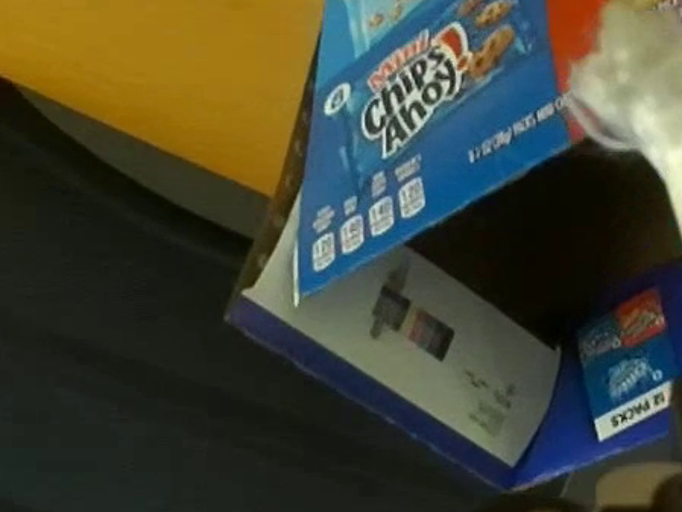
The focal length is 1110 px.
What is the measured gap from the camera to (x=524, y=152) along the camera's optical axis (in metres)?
0.355

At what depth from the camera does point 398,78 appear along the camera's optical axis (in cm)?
43.0

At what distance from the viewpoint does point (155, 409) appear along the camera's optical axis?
0.717 meters

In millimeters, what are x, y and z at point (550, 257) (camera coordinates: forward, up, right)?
(540, -1, 103)

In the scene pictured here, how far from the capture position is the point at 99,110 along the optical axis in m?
0.667

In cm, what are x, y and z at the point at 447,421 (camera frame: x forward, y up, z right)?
(47.1, -7.0, 4.5)

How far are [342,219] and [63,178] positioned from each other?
1.195 feet

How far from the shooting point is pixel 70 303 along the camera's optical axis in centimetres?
71.1

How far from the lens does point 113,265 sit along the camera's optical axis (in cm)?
73.8

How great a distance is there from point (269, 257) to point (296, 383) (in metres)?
0.330

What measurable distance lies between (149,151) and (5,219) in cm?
9.4

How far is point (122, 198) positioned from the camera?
75.7cm

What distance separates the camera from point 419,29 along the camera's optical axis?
17.24 inches

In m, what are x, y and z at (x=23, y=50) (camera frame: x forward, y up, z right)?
(0.645, 0.109, -0.165)

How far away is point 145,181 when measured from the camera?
0.770 m

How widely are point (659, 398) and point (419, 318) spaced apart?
0.108m
